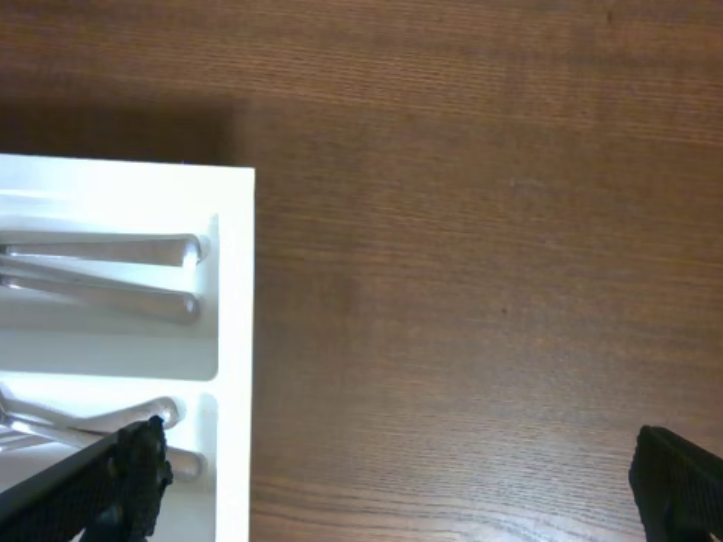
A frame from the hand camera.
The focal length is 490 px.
What depth does the camera see the point at [636, 408] at? [metres] No need to be exact. Return JSON. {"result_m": 0.30}
What depth does the camera see the point at [467, 26] at? [metres] No need to be exact. Return JSON. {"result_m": 0.29}
What depth does the camera see the point at [571, 164] at? [metres] No need to be exact. Return JSON. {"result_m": 0.29}
What depth does the camera see the point at [36, 393] at? [metres] No need to be exact. Return JSON. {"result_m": 0.33}
